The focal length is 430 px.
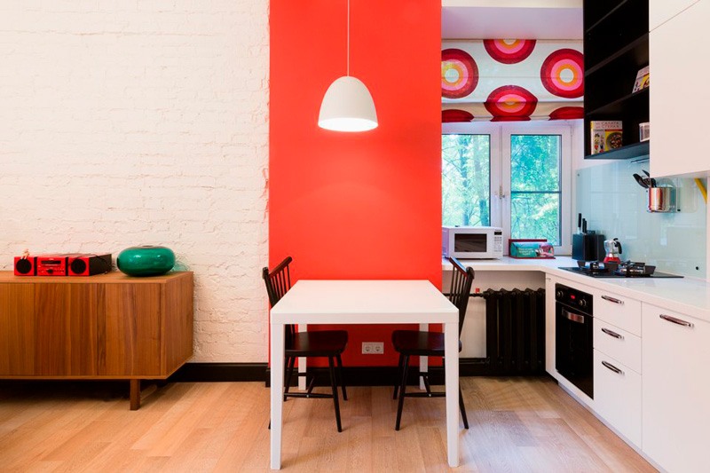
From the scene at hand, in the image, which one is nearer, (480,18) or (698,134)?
(698,134)

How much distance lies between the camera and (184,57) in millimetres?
3010

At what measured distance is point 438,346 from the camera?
234 cm

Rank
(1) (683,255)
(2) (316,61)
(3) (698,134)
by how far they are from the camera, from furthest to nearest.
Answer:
(2) (316,61) → (1) (683,255) → (3) (698,134)

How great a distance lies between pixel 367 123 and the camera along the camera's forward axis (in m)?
2.57

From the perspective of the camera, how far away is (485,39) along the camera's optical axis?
3447mm

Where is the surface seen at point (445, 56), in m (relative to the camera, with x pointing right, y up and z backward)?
(0.72, 1.44, -3.45)

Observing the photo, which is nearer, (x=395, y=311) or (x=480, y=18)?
(x=395, y=311)

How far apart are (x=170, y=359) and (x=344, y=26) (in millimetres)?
2445

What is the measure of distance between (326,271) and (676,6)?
235 cm

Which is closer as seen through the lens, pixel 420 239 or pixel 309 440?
pixel 309 440

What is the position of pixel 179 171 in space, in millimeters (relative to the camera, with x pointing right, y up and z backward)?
(-1224, 452, -3021)

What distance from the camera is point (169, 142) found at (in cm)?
302

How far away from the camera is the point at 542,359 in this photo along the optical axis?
3047 mm

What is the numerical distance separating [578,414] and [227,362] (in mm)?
2277

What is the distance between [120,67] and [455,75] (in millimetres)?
2469

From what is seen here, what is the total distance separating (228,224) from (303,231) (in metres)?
0.55

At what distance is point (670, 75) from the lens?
82.0 inches

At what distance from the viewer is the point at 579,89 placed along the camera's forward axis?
3400mm

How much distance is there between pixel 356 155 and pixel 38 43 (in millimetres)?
2316

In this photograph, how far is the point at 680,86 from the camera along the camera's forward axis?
6.64ft

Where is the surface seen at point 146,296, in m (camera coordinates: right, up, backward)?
(-1.25, -0.36, -2.61)

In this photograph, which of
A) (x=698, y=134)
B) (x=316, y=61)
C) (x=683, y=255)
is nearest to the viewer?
(x=698, y=134)
